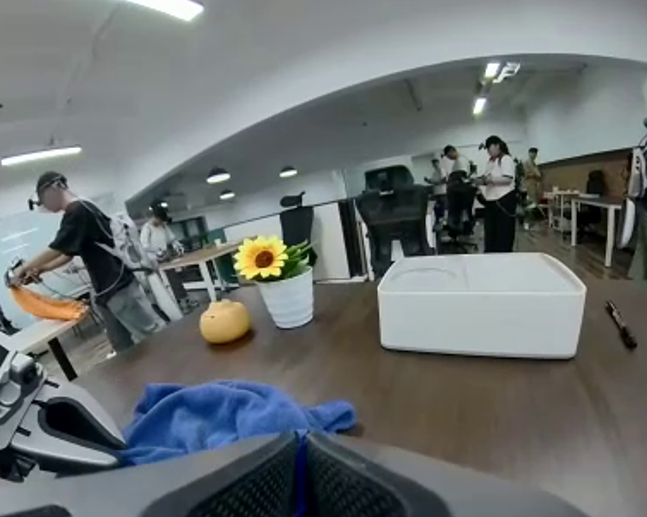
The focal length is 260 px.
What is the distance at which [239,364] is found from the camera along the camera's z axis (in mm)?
363

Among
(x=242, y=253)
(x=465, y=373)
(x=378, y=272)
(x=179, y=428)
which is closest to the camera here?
(x=179, y=428)

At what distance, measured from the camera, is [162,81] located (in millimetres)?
3220

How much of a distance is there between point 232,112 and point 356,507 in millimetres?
3721

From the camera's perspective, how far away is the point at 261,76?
108.10 inches

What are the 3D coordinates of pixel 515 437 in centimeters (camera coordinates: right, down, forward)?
(16.8, 14.3, 16.0)

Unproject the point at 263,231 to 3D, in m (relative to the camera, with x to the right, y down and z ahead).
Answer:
(-0.749, -0.355, 3.232)

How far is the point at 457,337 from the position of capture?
292mm

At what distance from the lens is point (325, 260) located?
9.834ft

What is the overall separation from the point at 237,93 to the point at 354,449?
12.108 feet

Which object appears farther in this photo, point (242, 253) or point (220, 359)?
point (242, 253)

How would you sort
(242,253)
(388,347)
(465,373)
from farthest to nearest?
(242,253) → (388,347) → (465,373)

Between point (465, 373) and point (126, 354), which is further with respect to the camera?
point (126, 354)

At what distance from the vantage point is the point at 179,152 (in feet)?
11.644

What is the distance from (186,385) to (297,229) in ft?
8.640

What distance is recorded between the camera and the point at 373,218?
1.932 metres

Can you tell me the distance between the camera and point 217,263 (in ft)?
11.473

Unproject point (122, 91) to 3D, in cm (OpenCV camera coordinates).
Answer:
(-296.6, -270.2, 310.5)

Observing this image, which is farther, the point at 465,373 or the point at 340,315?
the point at 340,315

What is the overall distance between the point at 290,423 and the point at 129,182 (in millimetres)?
5662

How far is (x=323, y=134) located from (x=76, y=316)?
172.63 inches

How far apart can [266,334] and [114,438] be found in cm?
31.6

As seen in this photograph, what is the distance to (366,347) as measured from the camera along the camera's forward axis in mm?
360
